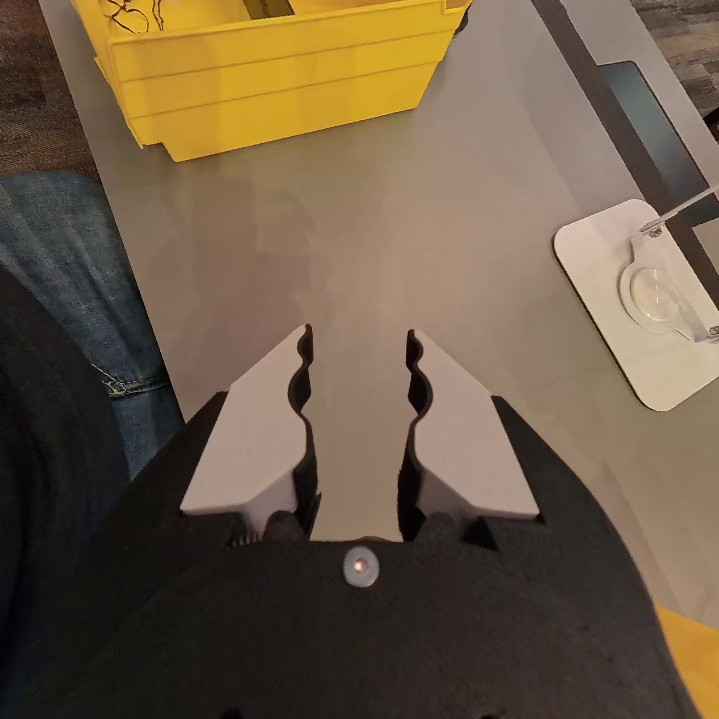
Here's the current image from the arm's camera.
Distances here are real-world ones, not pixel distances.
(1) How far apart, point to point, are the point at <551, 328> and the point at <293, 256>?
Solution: 27 centimetres
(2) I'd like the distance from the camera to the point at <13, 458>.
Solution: 19 centimetres
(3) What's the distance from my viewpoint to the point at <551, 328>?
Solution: 32 centimetres
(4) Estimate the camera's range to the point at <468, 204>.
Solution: 33 centimetres
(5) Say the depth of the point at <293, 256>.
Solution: 28 centimetres
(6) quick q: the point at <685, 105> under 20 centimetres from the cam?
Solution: no
